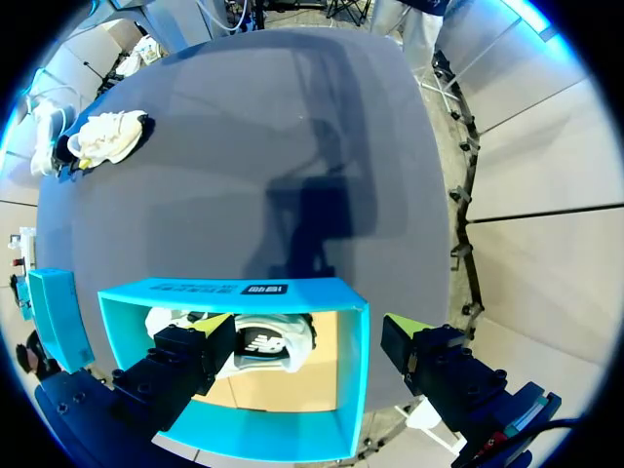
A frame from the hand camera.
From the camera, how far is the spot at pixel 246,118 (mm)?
326 mm
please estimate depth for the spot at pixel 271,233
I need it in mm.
326 mm
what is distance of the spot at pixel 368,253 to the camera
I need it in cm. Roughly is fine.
33 cm
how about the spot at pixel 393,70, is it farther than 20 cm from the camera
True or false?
true
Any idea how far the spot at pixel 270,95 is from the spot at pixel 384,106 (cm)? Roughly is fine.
23 cm
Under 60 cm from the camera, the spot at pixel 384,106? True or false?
true
